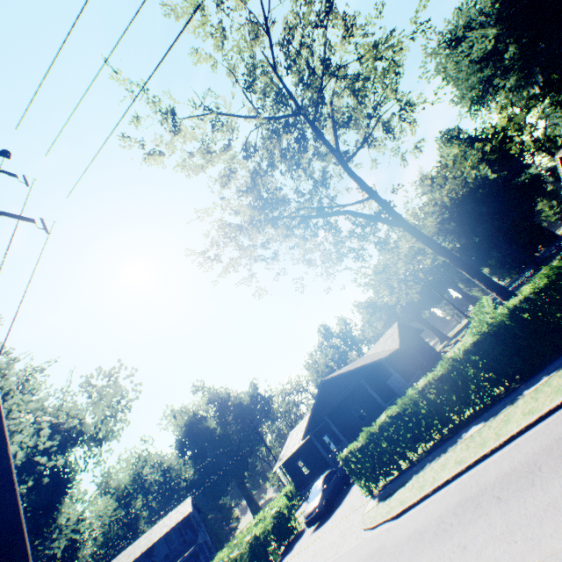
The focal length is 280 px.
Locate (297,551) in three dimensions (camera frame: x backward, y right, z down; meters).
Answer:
(-16.52, 0.95, 15.87)

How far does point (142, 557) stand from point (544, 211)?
373ft

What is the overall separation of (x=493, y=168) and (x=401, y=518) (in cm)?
6101

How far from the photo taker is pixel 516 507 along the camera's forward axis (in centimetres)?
564

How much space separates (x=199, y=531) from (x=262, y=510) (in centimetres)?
1468

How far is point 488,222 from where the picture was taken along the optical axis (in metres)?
42.1

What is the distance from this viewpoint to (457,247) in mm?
49375

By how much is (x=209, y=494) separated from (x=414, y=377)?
75.7m

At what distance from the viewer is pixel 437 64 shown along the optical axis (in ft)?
145

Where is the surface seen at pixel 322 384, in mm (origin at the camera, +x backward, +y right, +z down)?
(-24438, 3627, 8973)

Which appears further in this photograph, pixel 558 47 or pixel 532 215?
pixel 532 215

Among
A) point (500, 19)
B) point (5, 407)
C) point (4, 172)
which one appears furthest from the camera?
point (500, 19)

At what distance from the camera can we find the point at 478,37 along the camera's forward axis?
38031mm

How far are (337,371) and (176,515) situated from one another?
3355cm

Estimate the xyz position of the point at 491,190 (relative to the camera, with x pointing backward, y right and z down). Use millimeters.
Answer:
(-42906, 32113, -13743)

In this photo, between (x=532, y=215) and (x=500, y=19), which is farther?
(x=532, y=215)

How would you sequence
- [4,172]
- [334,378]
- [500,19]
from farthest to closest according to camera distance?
[500,19]
[334,378]
[4,172]

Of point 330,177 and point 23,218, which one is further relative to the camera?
point 330,177

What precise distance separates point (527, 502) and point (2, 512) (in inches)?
320

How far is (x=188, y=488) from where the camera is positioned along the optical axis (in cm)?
7281

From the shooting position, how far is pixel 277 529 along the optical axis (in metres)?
20.1

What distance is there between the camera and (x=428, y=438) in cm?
1276

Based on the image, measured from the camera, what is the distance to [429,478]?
9.86 m
